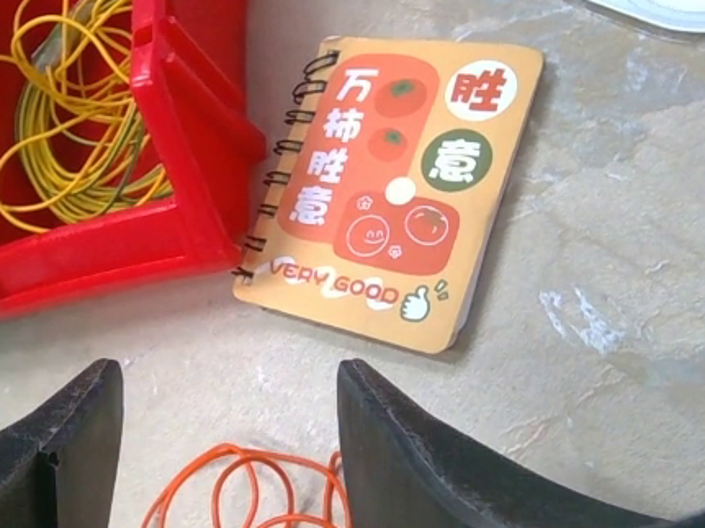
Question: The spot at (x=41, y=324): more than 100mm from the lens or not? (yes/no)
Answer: Yes

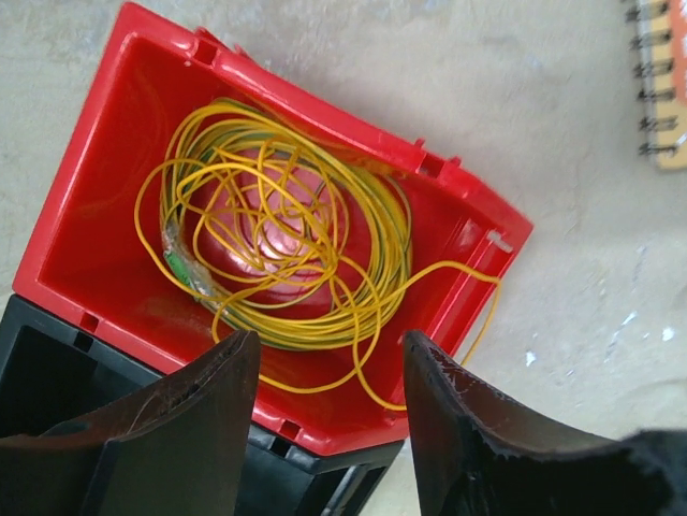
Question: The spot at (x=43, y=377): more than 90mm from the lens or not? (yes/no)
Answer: Yes

